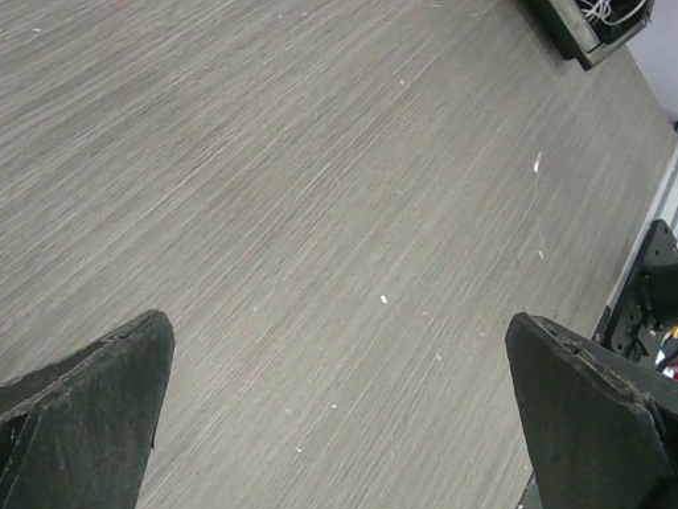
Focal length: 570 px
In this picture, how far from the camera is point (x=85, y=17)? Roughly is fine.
31 cm

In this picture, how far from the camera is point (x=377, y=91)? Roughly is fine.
43 cm

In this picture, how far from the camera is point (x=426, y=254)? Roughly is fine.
42 cm

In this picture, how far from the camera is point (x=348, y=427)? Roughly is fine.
35 cm

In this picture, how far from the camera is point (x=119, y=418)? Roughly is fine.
11 cm

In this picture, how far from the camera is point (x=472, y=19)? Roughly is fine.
51 cm

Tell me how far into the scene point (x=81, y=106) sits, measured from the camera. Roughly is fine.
30 cm

